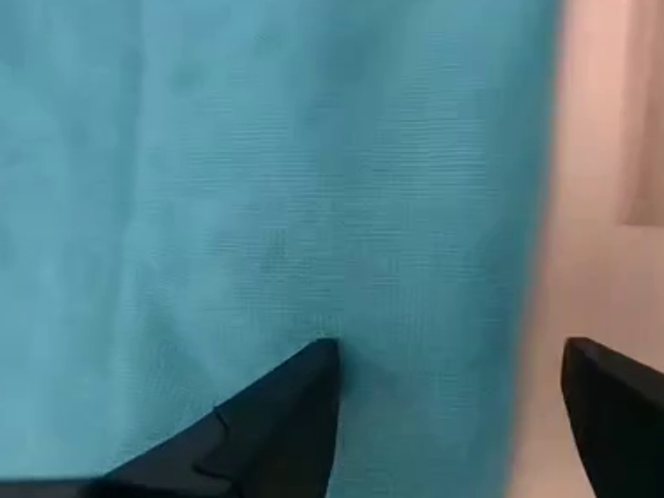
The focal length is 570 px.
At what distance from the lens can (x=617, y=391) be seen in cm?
8.0

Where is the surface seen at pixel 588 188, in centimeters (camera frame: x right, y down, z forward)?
(5.3, -1.3, 11.3)

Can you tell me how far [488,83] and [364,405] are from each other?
69mm

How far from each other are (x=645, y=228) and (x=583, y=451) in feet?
0.167

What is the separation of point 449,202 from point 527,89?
27mm

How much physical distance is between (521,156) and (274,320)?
6.0 cm

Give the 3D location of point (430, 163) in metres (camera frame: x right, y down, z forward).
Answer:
(0.020, -0.017, 0.113)

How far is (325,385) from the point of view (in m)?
0.093

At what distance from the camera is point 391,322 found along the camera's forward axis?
11.5 cm

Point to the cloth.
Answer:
[99, 177]

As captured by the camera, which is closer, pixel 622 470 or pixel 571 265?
pixel 622 470

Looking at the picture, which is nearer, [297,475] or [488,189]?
[297,475]

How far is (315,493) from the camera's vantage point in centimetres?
8.7

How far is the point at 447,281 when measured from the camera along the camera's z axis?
112mm

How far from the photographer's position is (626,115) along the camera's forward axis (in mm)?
113

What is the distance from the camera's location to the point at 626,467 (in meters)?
0.077

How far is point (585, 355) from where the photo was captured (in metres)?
0.092

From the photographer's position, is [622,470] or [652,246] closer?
[622,470]
